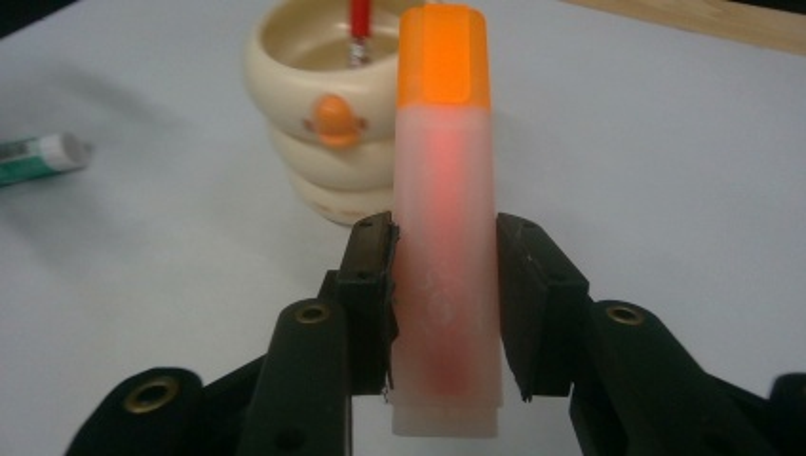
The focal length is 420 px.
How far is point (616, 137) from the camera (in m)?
0.26
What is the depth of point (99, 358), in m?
0.21
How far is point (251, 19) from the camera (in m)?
0.39
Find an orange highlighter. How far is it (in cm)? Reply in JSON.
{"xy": [445, 346], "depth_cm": 8.1}
